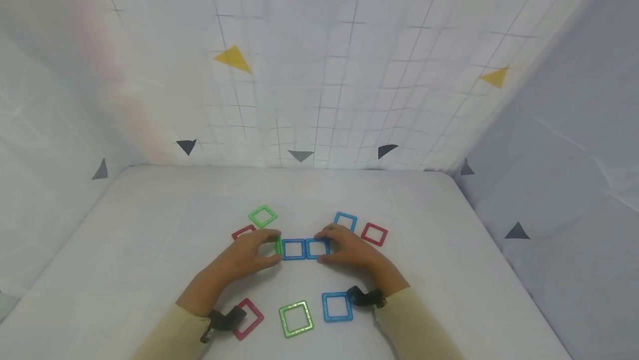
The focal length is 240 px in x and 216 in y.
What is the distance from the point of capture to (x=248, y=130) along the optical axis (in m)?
0.63

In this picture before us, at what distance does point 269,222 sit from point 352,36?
1.576 feet

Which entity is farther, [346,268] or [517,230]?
[517,230]

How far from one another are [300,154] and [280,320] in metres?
0.46

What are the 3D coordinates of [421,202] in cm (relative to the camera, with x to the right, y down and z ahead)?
(31.7, 6.6, 69.0)

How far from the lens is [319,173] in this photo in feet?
2.48

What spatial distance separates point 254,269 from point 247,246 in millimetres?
45

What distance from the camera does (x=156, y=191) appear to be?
654 mm

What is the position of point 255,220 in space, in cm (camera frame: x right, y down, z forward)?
(-14.2, 10.7, 58.7)

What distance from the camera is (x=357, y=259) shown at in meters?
0.46

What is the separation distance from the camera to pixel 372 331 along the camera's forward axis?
0.44m

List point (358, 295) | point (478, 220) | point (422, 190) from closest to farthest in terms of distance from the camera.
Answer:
point (358, 295), point (478, 220), point (422, 190)

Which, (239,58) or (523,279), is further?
(523,279)

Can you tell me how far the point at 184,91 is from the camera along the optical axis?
52.5 cm

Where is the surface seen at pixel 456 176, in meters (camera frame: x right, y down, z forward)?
(0.473, -0.016, 0.780)

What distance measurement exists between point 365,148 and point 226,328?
0.58 meters

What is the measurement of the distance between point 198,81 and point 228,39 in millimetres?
122

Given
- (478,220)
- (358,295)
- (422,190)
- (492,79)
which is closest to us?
(358,295)

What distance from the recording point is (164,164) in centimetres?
71.0

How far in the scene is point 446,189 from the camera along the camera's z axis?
0.73 metres

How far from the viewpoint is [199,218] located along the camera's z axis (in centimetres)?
61.6

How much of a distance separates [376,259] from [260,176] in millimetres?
435

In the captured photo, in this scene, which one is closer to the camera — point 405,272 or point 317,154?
point 405,272
